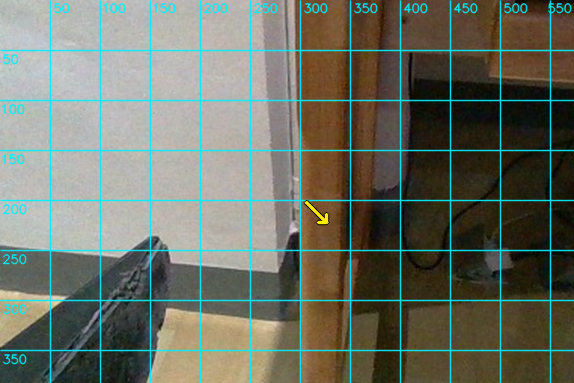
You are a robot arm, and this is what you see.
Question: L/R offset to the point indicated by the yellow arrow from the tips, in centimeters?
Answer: Centering the tool tip on the point indicated by the yellow arrow calls for a sideways translation of 3.2 cm to the left.

